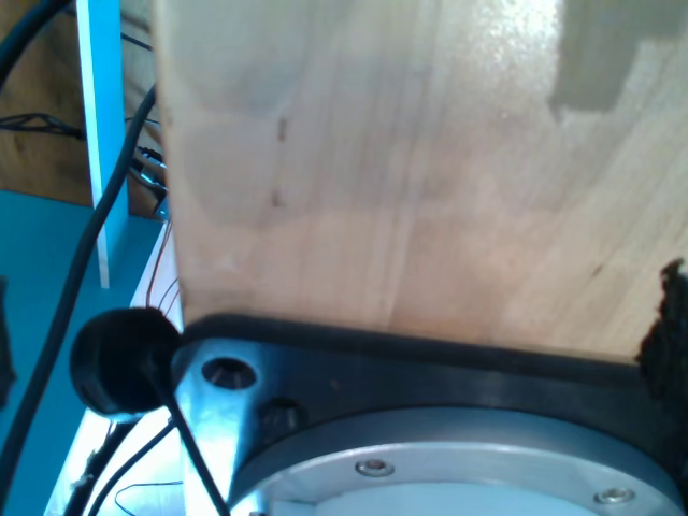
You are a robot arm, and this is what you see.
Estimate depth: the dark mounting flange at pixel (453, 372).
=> approximately 13.6 cm
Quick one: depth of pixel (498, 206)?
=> approximately 11.2 cm
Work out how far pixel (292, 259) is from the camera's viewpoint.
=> approximately 12.3 cm
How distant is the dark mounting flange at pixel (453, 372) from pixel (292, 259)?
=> approximately 4.2 cm
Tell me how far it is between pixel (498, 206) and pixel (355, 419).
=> approximately 5.7 cm
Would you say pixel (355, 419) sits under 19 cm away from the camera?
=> yes
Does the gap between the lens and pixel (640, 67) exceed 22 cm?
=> no
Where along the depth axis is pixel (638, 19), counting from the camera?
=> approximately 8.9 cm
